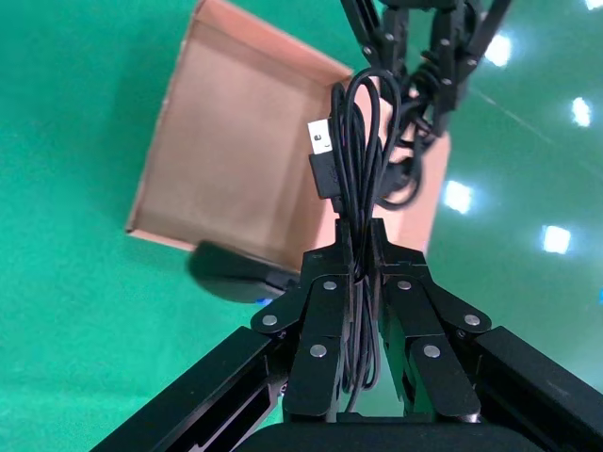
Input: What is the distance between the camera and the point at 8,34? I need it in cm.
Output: ~37.2 cm
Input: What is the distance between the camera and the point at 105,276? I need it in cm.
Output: ~40.8 cm
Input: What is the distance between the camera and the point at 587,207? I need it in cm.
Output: ~78.6 cm
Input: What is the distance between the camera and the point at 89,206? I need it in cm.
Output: ~40.1 cm
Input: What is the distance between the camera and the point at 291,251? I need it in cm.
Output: ~48.0 cm
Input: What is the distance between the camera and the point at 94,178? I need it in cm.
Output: ~40.2 cm
